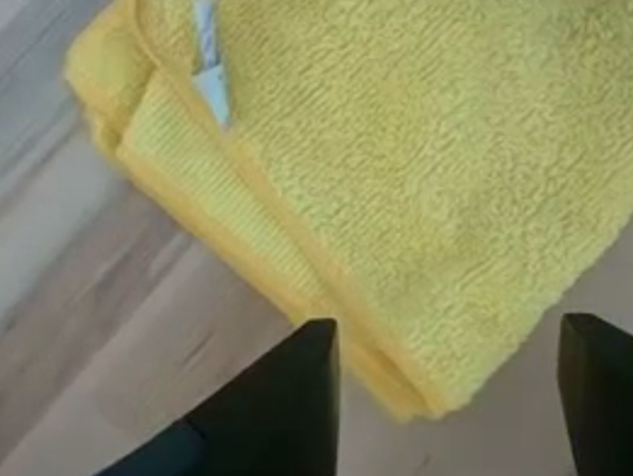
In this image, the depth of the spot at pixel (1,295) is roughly 25 cm.
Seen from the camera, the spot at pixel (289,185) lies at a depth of 23 cm.
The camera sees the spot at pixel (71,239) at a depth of 25 cm.
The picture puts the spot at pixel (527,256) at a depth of 22 cm.
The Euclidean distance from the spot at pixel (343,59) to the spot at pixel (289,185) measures 4 cm.
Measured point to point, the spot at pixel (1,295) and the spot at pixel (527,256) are 16 cm apart.
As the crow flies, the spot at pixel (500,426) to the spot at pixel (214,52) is 14 cm.
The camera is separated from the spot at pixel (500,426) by 24 cm.
